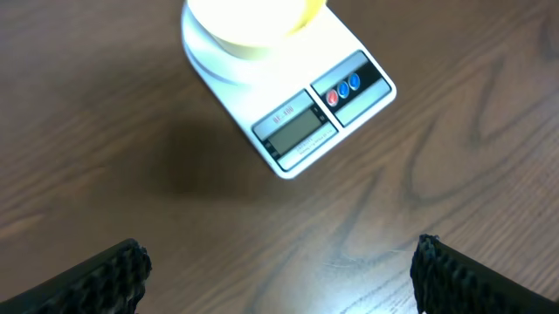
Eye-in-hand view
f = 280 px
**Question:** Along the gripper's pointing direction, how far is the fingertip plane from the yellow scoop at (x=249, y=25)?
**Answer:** Approximately 0.229 meters

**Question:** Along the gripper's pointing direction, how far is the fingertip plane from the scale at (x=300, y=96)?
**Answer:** Approximately 0.206 meters

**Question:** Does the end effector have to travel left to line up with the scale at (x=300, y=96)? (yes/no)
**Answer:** No

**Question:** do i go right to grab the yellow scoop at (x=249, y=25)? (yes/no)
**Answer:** No

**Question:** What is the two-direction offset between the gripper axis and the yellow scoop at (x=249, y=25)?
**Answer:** Left by 0.031 meters and up by 0.066 meters

